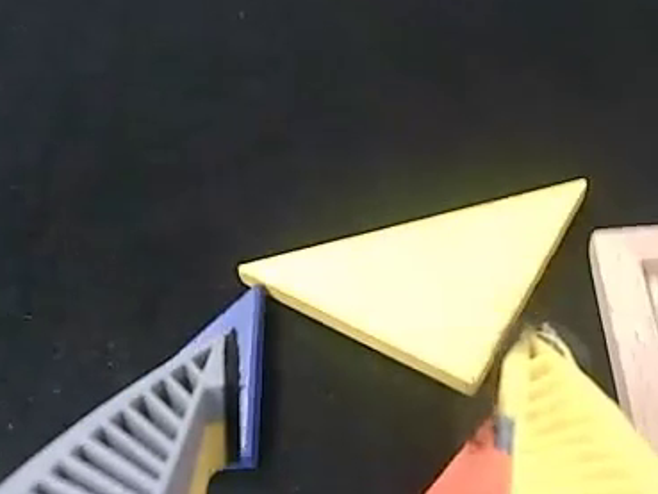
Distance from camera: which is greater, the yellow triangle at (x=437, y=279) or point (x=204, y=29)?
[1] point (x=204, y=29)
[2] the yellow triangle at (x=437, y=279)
1

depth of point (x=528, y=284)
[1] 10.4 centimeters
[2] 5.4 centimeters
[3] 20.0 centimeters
3

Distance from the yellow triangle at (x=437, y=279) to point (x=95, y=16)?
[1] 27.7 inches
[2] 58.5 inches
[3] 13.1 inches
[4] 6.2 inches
4

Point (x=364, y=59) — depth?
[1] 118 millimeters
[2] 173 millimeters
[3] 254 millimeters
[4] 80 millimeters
3

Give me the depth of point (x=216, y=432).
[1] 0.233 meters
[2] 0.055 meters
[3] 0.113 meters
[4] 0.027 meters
3

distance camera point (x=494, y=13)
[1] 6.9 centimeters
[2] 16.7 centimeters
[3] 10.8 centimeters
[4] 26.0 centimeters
4

